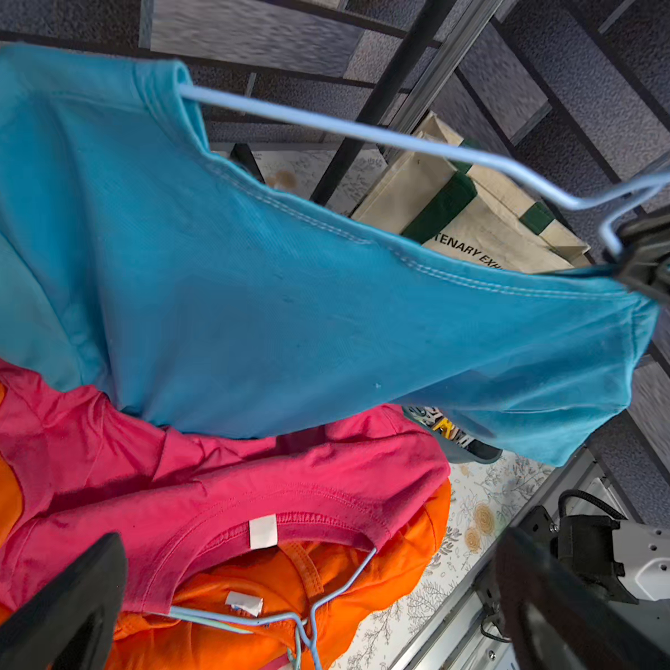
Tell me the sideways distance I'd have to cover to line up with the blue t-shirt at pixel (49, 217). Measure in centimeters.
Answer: 11.5 centimetres to the left
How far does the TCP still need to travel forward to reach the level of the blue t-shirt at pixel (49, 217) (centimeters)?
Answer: 11.1 centimetres
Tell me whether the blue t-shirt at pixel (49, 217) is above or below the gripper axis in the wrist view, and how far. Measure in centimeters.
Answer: 5.5 centimetres up
